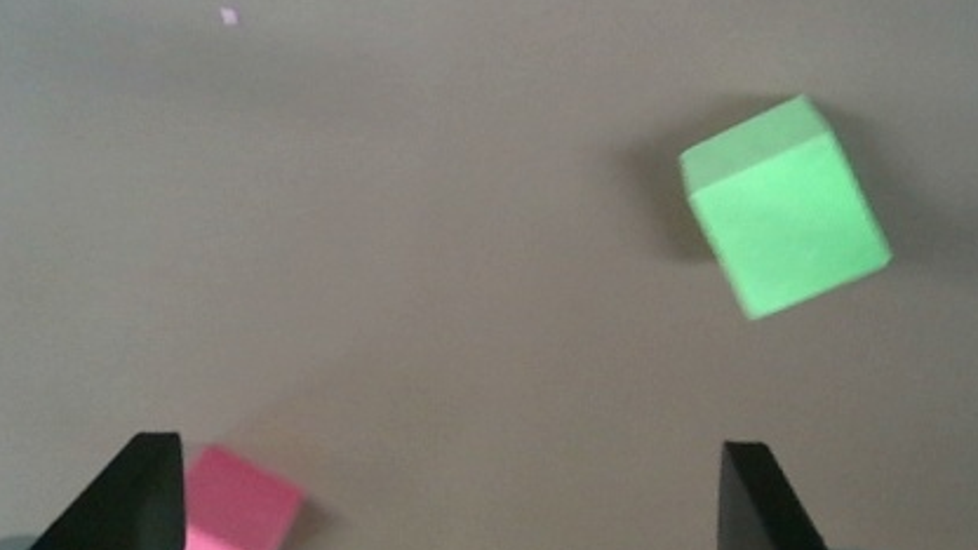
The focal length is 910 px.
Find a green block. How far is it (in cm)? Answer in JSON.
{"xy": [781, 212], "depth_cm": 35.5}
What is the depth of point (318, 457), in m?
0.494
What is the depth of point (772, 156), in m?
0.353
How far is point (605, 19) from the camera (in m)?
0.404
